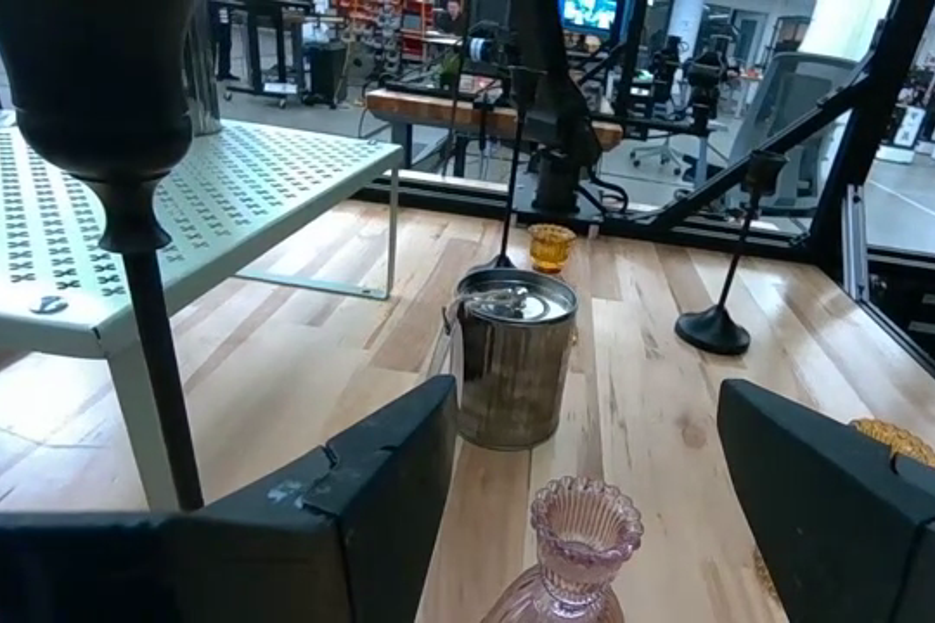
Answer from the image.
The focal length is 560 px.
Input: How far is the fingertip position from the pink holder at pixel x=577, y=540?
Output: approx 11.3 centimeters
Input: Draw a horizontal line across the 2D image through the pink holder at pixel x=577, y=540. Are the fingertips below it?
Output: no
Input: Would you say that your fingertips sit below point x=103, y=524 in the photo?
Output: no
